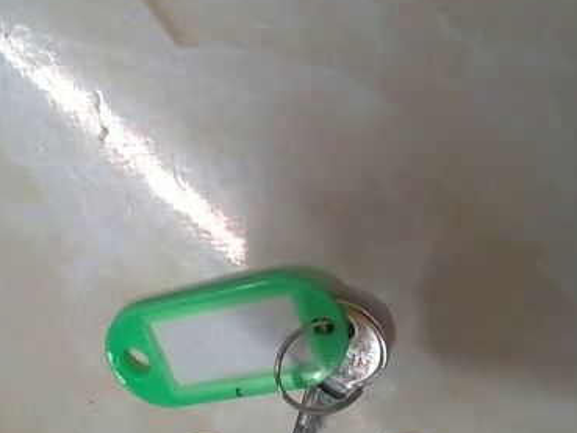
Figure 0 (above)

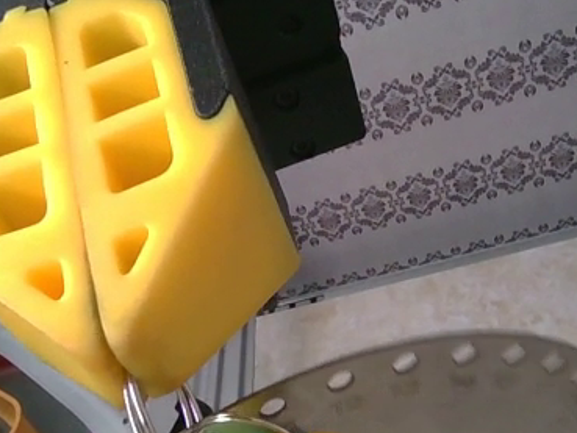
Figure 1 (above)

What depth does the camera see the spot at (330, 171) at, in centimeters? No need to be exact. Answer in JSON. {"estimate_cm": 76}
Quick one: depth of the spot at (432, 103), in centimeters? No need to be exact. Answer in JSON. {"estimate_cm": 71}
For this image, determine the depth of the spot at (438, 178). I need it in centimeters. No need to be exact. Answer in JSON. {"estimate_cm": 77}
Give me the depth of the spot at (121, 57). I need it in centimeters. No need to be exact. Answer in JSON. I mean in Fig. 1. {"estimate_cm": 10}
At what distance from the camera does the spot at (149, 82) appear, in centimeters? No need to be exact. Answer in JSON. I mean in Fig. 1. {"estimate_cm": 10}
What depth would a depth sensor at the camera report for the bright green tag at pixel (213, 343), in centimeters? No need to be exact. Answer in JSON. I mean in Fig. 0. {"estimate_cm": 12}
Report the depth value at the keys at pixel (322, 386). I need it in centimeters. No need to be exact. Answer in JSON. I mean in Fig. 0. {"estimate_cm": 11}
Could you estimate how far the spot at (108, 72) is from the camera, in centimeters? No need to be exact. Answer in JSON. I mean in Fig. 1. {"estimate_cm": 10}
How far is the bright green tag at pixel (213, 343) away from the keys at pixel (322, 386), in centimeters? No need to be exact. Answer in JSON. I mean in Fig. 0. {"estimate_cm": 2}
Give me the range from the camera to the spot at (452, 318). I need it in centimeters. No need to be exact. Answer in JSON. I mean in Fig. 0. {"estimate_cm": 10}
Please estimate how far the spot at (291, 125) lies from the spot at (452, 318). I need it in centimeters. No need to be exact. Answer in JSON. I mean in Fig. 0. {"estimate_cm": 4}
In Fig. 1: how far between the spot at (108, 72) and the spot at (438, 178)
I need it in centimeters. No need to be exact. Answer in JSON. {"estimate_cm": 71}
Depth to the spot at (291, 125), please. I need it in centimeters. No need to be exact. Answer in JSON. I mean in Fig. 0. {"estimate_cm": 10}
